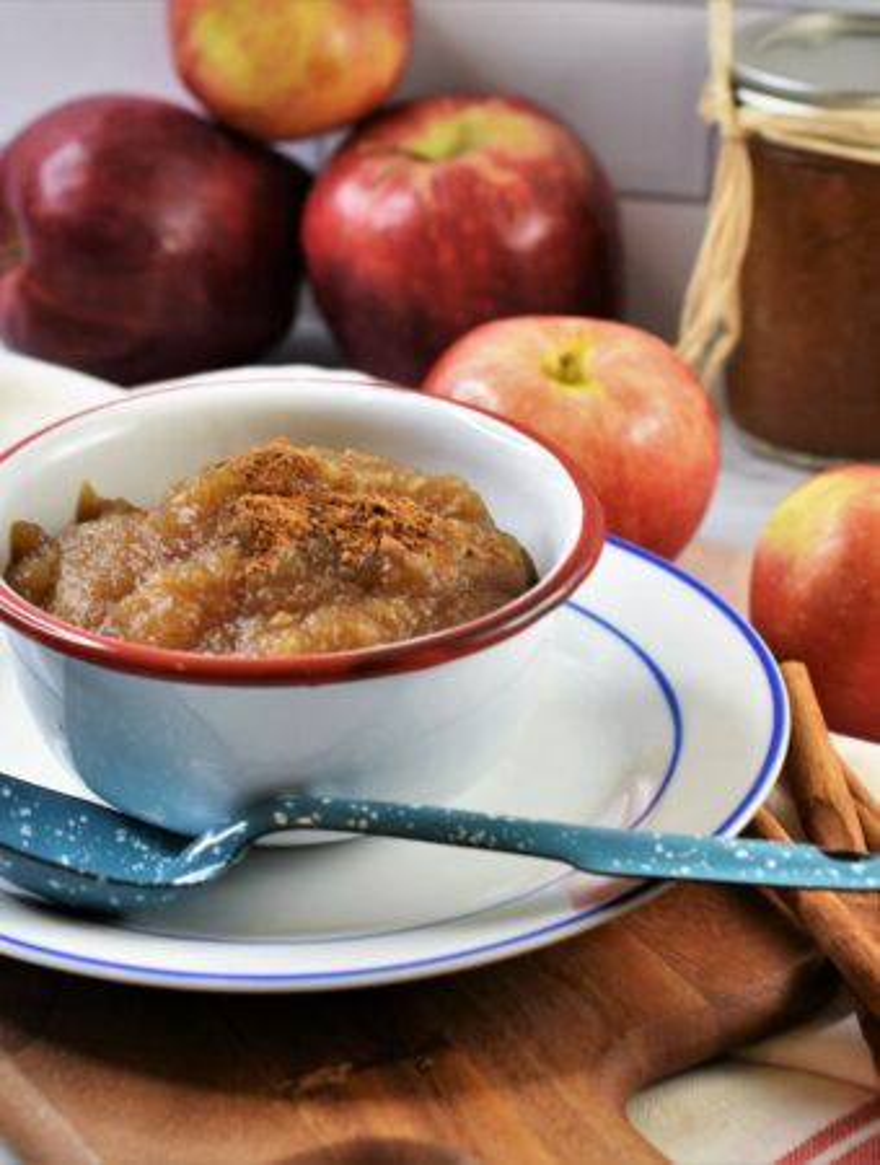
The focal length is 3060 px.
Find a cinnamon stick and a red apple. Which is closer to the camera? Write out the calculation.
Cinnamon stick: pixel (816, 770), depth ~ 61.6 cm
Red apple: pixel (456, 229), depth ~ 81.3 cm
Depths: 61.6 < 81.3
Answer: cinnamon stick
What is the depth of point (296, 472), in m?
0.605
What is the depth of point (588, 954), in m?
0.576
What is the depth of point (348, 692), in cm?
56.1
